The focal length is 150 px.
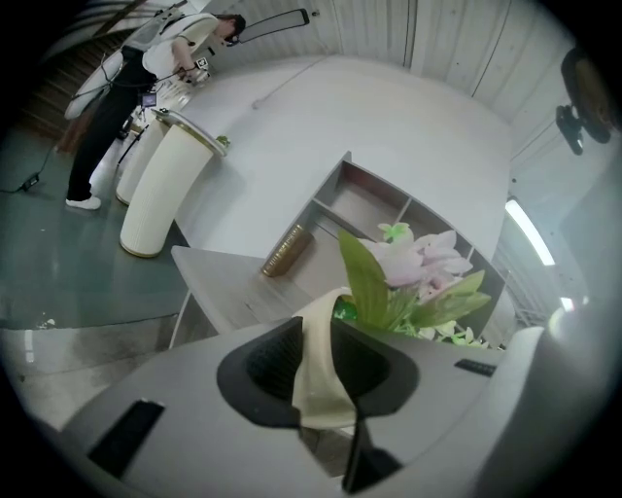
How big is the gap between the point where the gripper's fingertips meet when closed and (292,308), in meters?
0.351

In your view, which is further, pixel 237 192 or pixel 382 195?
pixel 237 192

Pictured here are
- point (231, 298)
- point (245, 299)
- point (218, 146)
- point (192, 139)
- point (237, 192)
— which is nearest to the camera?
point (231, 298)

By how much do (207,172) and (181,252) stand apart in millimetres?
1034

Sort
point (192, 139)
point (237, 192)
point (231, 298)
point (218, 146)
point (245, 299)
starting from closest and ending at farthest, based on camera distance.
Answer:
point (231, 298) → point (245, 299) → point (192, 139) → point (218, 146) → point (237, 192)

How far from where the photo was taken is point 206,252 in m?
0.361

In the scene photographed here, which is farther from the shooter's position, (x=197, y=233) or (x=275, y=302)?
(x=197, y=233)

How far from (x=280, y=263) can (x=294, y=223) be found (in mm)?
157

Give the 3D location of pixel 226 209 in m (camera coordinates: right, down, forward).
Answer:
(-0.537, -0.244, 0.824)

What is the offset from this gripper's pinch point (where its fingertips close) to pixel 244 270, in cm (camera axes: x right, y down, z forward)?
(-22.4, 1.6, 32.5)

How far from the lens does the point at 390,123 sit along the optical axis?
0.660 metres

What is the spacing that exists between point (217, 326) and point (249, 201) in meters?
0.742

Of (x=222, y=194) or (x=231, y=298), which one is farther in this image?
(x=222, y=194)

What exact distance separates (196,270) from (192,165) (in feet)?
2.233

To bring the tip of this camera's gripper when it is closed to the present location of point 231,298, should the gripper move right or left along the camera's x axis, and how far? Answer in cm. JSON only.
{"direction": "left", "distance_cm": 18.5}

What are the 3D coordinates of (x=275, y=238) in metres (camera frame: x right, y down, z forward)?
(-0.189, -0.050, 0.723)

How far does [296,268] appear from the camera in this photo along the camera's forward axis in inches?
25.96

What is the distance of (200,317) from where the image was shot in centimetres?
34.9

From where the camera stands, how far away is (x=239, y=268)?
16.66 inches

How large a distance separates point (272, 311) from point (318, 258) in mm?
341

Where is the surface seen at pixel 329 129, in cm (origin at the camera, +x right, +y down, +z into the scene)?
(10.1, -71.5, 73.8)

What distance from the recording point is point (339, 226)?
623 millimetres

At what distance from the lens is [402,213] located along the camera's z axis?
1.512ft

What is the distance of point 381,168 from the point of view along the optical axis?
644 millimetres

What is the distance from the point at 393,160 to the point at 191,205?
1382 mm

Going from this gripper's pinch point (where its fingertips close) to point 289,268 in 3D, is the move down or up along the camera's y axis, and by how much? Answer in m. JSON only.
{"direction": "down", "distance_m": 0.039}

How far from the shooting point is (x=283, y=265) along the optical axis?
1.852 ft
